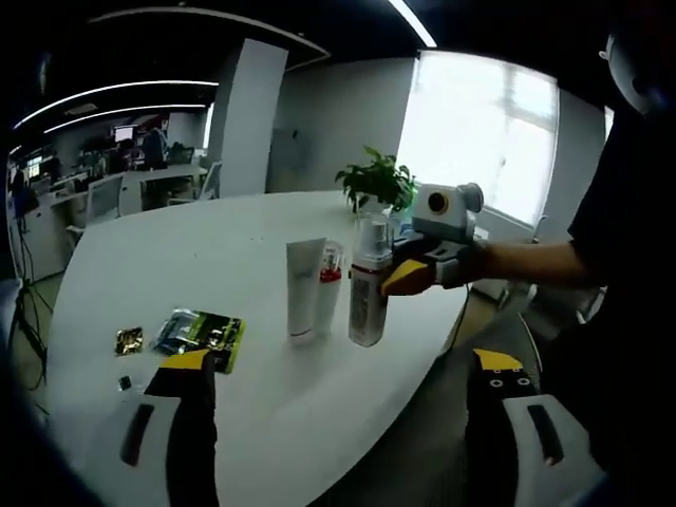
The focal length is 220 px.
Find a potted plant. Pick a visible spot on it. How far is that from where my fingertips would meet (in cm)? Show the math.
Where the fingertips would meet: pixel (337, 339), depth ≈ 12.4 cm
Potted plant: pixel (380, 185), depth ≈ 101.5 cm
Ahead = object depth - fingertip depth = 101.5 - 12.4 = 89.1 cm
Right of the fingertips ≈ 18.4 cm
Down from the fingertips ≈ -37.3 cm
Distance = √(ahead² + right² + down²) = √(89.1² + 18.4² + (-37.3)²) = 98.3 cm
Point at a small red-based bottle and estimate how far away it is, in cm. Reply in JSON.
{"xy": [331, 283], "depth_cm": 32.8}
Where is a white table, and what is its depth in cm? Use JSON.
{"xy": [211, 264], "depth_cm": 50.1}
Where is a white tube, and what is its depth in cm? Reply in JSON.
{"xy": [303, 285], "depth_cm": 29.3}
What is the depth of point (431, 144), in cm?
214.5
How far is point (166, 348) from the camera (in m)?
0.253
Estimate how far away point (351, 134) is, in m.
2.666
